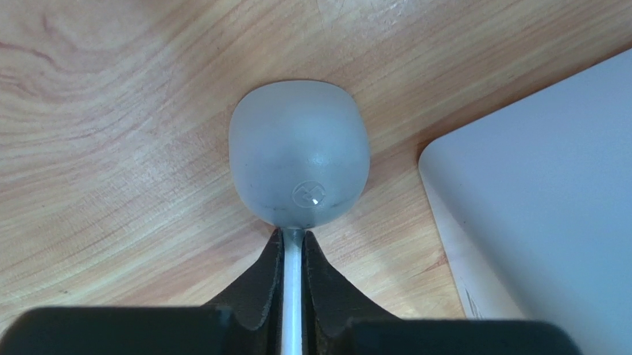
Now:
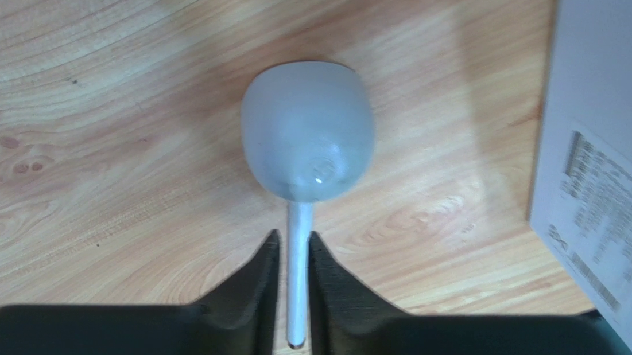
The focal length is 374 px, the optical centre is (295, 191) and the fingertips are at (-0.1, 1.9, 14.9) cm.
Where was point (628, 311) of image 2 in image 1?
out of view
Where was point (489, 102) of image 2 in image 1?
[399, 259]
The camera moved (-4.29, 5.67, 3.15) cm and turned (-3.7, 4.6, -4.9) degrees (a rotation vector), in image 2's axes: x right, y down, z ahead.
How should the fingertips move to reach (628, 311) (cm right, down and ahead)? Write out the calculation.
In image 1: out of view, so can't triangulate
Depth ~ 13.4 cm
Right of the camera ~ 12.1 cm
Down from the camera ~ 4.4 cm
Offset = (right, down, depth) - fingertips = (12.1, 4.4, 13.4) - (-0.1, 1.9, 14.9) = (12.2, 2.5, -1.5) cm
Between the fingers? no
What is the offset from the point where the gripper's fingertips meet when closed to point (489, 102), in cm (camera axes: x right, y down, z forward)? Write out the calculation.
In image 1: (399, 259)
Lens distortion: small
With the camera's turn undone = (399, 259) rotated by (3.7, -4.6, 4.9) degrees = (361, 240)
Shift in y = 240 - 102 = 138 px
Pixels from centre = 240 - 191 = 49 px
Depth = (focal length * move down - pixels from centre * move ahead) / shift = (374 * 5.67 - 49 * 3.15) / 138 = (2120.58 - 154.35) / 138 = 1966.23 / 138 = 14.2 cm
Right of the camera = (x - centre x) * depth / focal length = (489 - 295) * 14.2 / 374 = 7.4 cm
Down from the camera = (y - centre y) * depth / focal length = (102 - 191) * 14.2 / 374 = -3.4 cm
Offset = (right, down, depth) - fingertips = (7.4, -3.4, 14.2) - (-0.1, 1.9, 14.9) = (7.5, -5.3, -0.7) cm
Between the fingers? no
